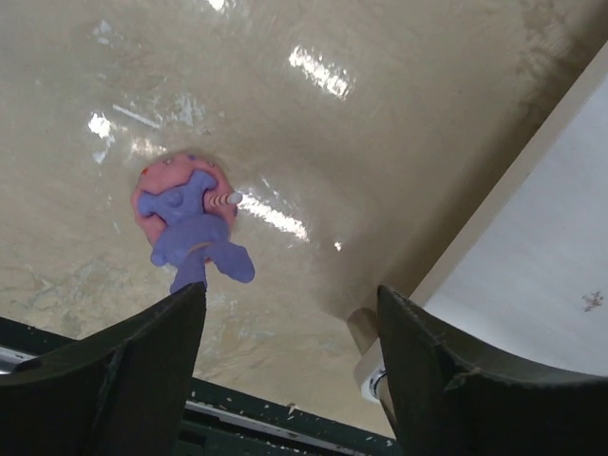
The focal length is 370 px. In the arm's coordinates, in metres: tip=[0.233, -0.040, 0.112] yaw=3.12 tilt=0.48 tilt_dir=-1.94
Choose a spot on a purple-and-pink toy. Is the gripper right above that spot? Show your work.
Purple-and-pink toy: pixel (184, 199)
Going straight down, the gripper lands at: (267, 207)
Offset right in the image ≈ -0.049 m
Offset up in the image ≈ 0.012 m
Image right, in the arm's axes = (cos(yaw), sin(yaw)) = (cos(3.12), sin(3.12)) = (-1.000, 0.022)
Image up, in the arm's axes = (-sin(yaw), cos(yaw)) = (-0.022, -1.000)
Move = offset right × image right + offset up × image up = -0.049 × (-1.000, 0.022) + 0.012 × (-0.022, -1.000) = (0.049, -0.013) m
Goal = tip + move = (0.233, -0.040) + (0.049, -0.013) = (0.282, -0.053) m
Distance to move = √(0.049² + (-0.013)²) = 0.051 m
Lined up (within 0.02 m)? 0.051 ≥ 0.02, so no
